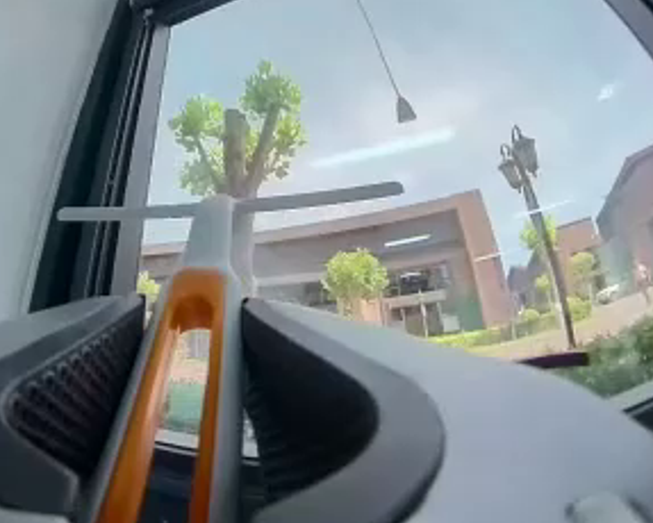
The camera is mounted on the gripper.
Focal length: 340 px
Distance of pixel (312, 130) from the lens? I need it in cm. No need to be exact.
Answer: 47 cm
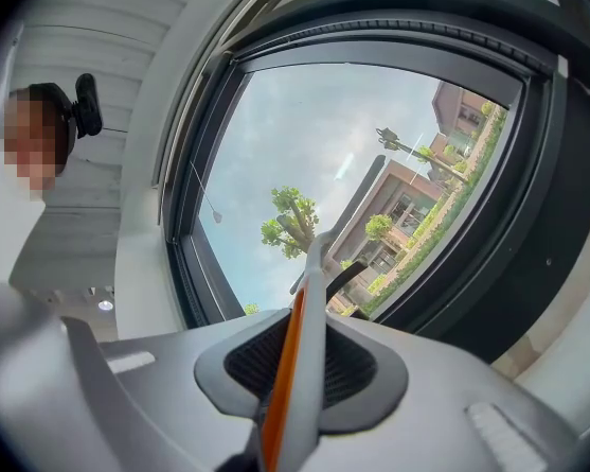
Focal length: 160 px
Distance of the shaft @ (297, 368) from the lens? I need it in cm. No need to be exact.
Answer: 7 cm
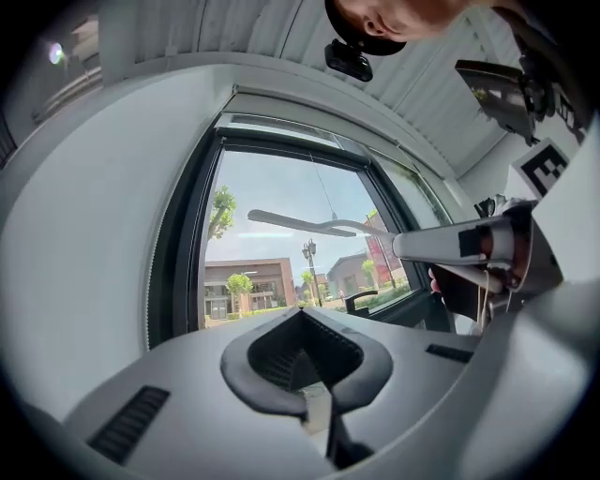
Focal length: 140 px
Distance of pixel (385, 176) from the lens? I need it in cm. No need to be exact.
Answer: 72 cm
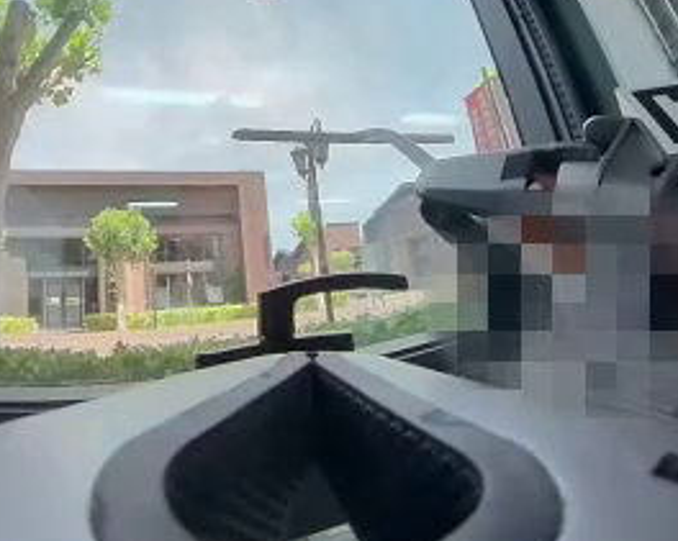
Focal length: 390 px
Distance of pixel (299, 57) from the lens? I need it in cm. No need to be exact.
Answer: 38 cm
